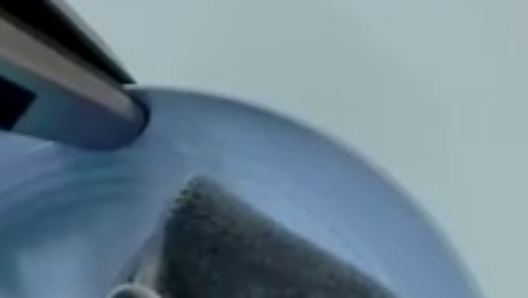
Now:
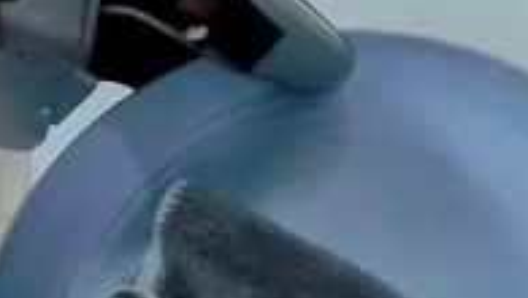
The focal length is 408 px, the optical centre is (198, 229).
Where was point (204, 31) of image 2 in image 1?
out of view
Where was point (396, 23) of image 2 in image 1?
[231, 72]
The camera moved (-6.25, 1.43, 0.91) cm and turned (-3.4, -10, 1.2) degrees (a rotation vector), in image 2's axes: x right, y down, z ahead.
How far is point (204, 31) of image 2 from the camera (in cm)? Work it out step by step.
In image 1: out of view, so can't triangulate
Depth ≈ 12.7 cm
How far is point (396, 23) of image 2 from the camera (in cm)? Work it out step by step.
In image 1: (231, 72)
Lens distortion: too large to triangulate
Depth ≈ 22.4 cm
